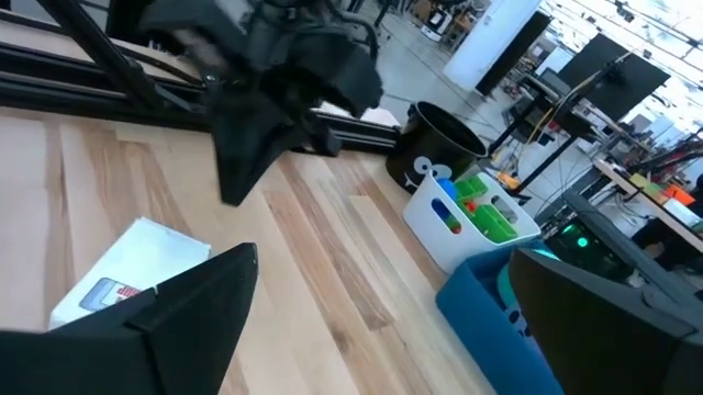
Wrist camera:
What about the white box at [152, 252], within 4 inches of the jaw tips? Format: JSON
Answer:
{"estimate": false}
